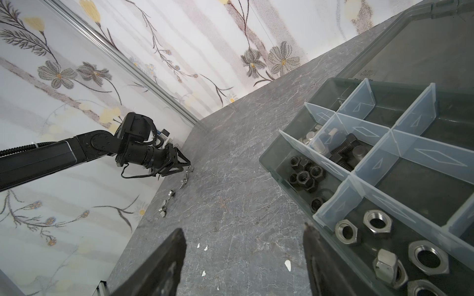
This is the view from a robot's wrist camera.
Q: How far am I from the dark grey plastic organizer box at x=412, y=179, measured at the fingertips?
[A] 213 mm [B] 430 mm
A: [A] 213 mm
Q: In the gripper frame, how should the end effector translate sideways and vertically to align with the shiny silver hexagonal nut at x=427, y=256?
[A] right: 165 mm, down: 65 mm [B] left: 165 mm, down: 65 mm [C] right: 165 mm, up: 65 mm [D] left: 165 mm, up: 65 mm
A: [A] right: 165 mm, down: 65 mm
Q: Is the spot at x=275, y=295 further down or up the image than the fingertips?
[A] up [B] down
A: [B] down
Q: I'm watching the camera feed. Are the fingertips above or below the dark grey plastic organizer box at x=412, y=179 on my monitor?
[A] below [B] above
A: [A] below
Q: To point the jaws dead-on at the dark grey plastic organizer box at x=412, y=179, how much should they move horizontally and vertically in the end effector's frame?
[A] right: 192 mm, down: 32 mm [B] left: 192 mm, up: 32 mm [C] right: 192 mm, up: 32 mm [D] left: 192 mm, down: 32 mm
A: [A] right: 192 mm, down: 32 mm
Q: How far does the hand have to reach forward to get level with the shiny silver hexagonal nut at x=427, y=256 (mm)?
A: 27 mm
